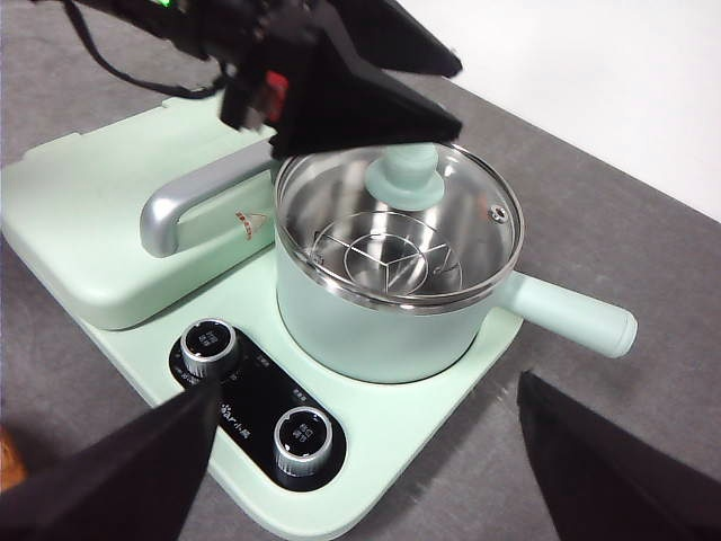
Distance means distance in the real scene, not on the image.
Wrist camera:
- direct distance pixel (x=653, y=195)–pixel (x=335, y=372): 484 mm
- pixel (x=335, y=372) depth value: 336 mm
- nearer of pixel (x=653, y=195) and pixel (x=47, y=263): pixel (x=47, y=263)
